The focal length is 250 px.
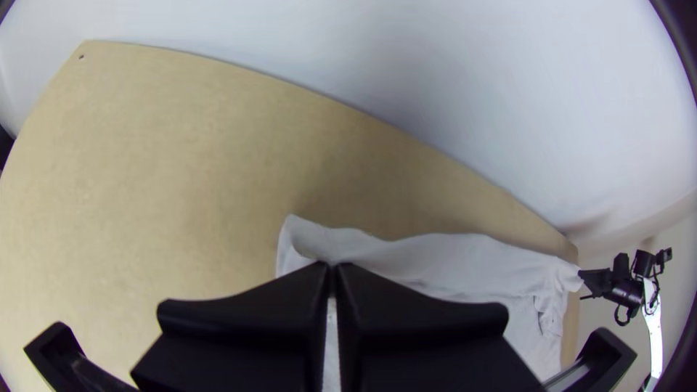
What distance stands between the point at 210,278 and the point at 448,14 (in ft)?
0.815

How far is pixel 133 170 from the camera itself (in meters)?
0.131

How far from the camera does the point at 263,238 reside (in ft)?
0.520

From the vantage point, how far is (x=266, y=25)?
0.163 m

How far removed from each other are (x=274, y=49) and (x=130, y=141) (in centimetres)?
14.1

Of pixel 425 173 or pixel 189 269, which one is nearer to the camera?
pixel 189 269

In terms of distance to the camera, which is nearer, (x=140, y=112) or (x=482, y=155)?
(x=140, y=112)

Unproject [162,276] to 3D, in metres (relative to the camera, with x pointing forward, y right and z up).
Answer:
(0.123, -0.104, -0.048)

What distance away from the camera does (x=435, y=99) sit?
8.75 inches

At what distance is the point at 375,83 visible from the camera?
0.712 ft

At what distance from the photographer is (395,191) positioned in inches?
8.56

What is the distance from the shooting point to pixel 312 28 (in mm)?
167

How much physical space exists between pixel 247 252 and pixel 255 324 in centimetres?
12.1

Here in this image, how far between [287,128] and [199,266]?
0.399ft

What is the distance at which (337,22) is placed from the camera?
0.525 feet

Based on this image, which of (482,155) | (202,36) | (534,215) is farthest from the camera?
(534,215)

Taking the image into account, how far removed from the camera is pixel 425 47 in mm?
170

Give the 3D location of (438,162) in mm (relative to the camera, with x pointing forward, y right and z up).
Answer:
(259, 117, 41)

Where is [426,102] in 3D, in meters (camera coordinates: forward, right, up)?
(0.229, 0.095, 0.098)

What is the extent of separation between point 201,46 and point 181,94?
0.060m

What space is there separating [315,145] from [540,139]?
0.934 feet

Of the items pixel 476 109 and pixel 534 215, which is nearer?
pixel 476 109

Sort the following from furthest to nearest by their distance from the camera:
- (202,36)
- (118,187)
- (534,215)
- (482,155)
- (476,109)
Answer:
(534,215), (482,155), (476,109), (202,36), (118,187)
